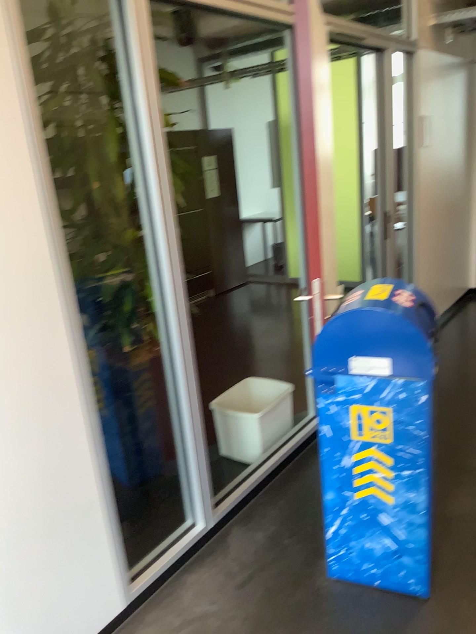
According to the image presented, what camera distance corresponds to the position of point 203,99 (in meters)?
2.44

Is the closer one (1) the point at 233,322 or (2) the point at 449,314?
(2) the point at 449,314

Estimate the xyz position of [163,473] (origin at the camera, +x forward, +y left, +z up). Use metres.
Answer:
(2.59, 0.36, -0.80)

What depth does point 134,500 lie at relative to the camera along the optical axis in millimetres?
2482

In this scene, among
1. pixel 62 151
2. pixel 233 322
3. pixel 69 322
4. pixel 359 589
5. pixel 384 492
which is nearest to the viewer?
pixel 69 322

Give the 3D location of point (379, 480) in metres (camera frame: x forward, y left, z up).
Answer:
(1.81, -0.49, -0.58)

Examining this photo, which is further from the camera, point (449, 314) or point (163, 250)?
point (163, 250)

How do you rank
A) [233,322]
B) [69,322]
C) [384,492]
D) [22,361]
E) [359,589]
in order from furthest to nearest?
[233,322] → [359,589] → [384,492] → [69,322] → [22,361]

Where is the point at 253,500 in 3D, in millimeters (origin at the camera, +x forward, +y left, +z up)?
(2518, -76, -909)

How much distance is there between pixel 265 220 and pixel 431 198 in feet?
6.65

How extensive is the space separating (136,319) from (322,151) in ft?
3.55

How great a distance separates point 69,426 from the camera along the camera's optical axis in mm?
1637

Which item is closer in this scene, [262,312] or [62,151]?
[62,151]

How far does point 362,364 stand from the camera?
1.70 meters

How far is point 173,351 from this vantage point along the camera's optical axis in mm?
1958

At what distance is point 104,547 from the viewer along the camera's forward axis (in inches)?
70.2

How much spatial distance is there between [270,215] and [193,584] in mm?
1746

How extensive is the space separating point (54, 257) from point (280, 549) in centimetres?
150

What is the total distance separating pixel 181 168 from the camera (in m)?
2.46

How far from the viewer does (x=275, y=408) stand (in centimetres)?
285

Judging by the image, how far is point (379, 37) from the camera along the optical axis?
2.91m

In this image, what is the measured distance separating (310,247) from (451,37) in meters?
3.00

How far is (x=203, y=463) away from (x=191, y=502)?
18 cm
